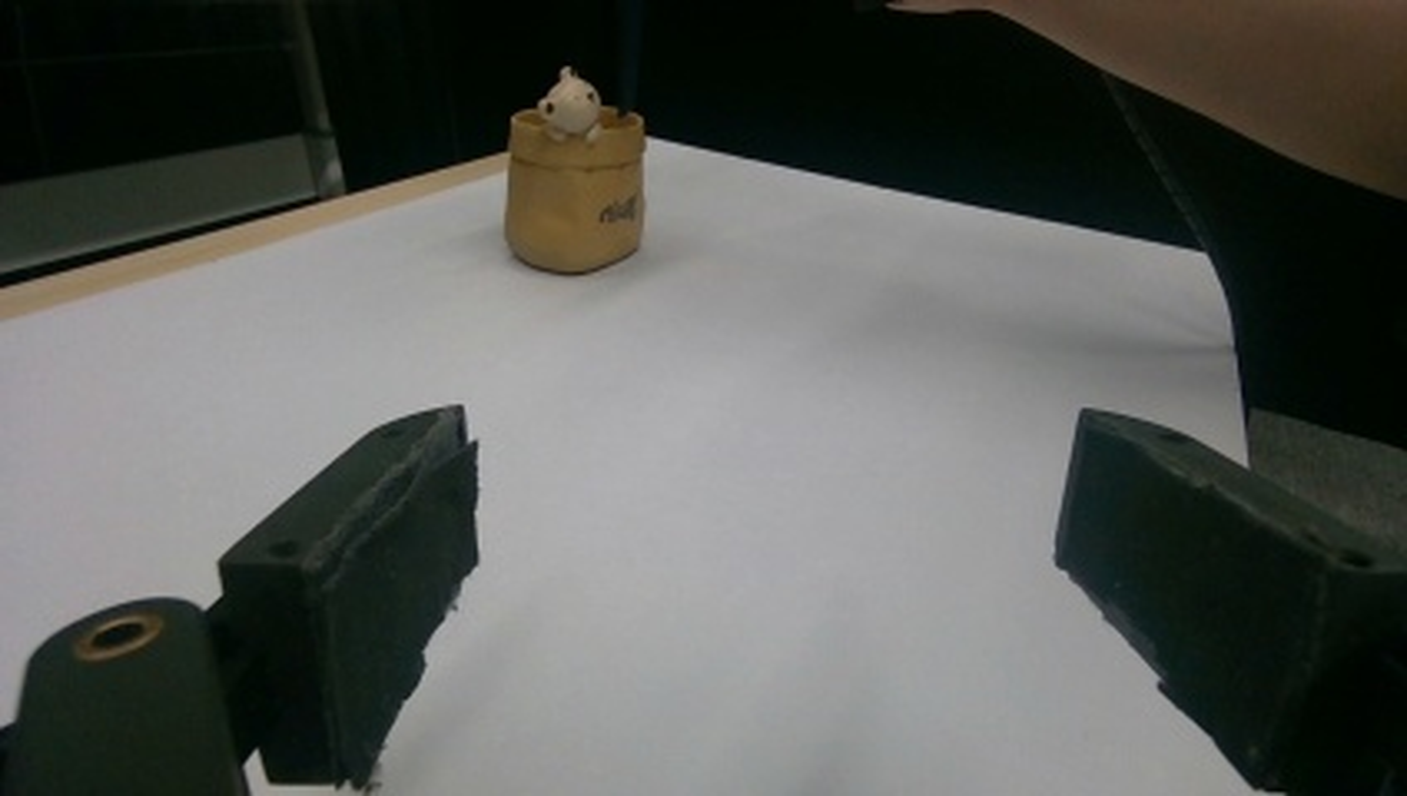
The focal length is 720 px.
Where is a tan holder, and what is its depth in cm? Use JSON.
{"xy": [572, 217], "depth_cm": 39.1}
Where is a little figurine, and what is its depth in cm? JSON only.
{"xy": [569, 107], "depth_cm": 35.7}
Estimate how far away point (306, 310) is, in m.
0.356
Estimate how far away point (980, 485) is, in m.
0.277
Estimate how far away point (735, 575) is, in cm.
23.0
